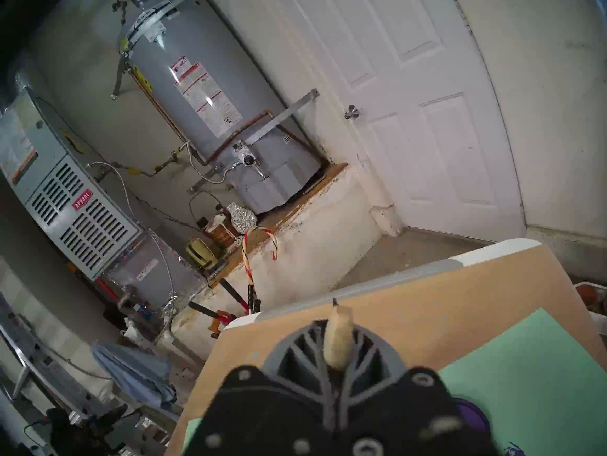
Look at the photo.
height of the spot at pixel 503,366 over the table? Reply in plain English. The spot at pixel 503,366 is 0.000 m above the table.
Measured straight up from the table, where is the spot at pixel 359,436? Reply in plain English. The spot at pixel 359,436 is 0.230 m above the table.
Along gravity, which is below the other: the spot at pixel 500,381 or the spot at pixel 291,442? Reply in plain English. The one that's lower is the spot at pixel 500,381.
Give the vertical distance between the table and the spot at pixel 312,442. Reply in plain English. The spot at pixel 312,442 is 0.236 m above the table.
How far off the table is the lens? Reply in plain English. The lens's height over the table is 0.291 m.
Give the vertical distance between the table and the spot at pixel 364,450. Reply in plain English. The spot at pixel 364,450 is 0.230 m above the table.
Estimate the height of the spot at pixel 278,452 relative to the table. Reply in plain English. The spot at pixel 278,452 is 0.241 m above the table.
